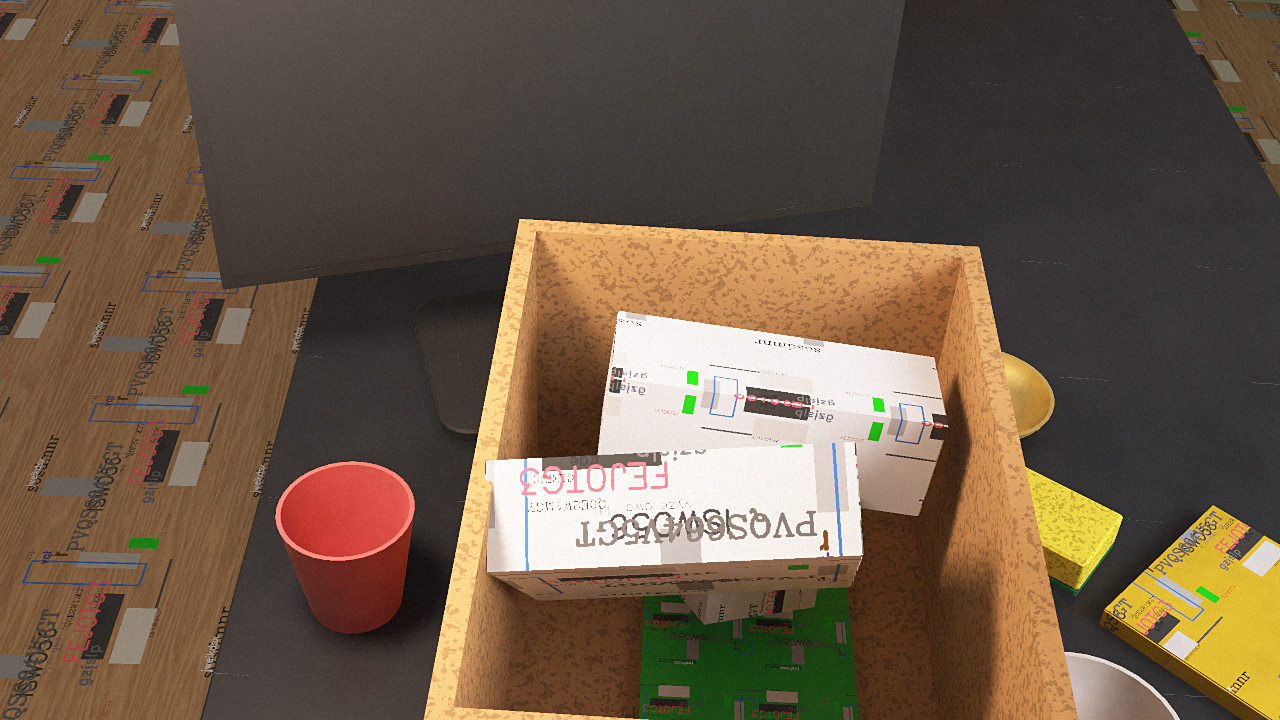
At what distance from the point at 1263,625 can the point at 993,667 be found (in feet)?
0.98

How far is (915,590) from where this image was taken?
40.89 inches

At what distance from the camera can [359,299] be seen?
1.26m

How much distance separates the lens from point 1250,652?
39.09 inches

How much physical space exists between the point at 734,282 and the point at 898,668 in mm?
275

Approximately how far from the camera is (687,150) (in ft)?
3.67

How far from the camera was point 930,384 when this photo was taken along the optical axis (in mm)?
927

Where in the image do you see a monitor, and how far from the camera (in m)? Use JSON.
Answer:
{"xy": [517, 133], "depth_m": 1.070}

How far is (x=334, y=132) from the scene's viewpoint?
3.380 ft

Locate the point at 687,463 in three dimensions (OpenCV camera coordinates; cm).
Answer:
(2.5, 5.4, 79.0)

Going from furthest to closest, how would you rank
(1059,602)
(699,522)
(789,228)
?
(789,228)
(1059,602)
(699,522)

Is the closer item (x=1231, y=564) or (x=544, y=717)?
(x=544, y=717)

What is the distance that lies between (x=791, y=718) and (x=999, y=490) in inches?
8.40

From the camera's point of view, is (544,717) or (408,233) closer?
(544,717)

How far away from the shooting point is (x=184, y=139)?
8.826 ft

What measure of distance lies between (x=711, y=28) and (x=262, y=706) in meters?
0.55

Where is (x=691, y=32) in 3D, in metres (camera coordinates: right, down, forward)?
(0.036, -0.230, 1.056)

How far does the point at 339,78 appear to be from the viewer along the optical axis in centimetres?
100.5
